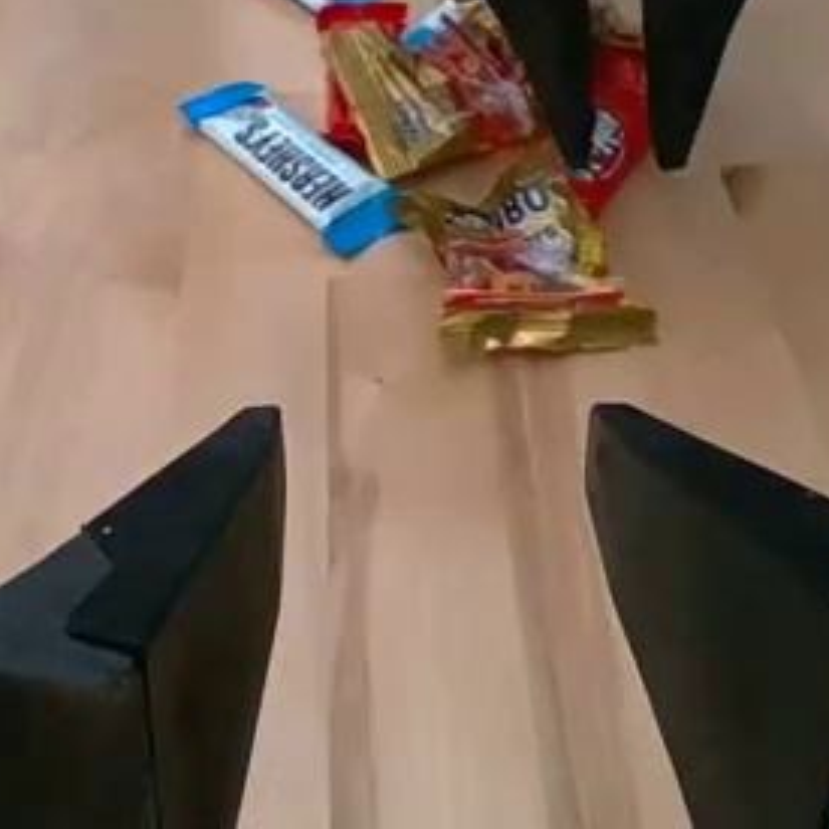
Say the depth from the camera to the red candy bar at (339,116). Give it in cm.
around 36.2 cm

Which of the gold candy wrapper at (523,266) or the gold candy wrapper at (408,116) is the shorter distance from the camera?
the gold candy wrapper at (523,266)

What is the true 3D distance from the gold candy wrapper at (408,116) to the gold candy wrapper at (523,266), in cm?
around 7.8 cm

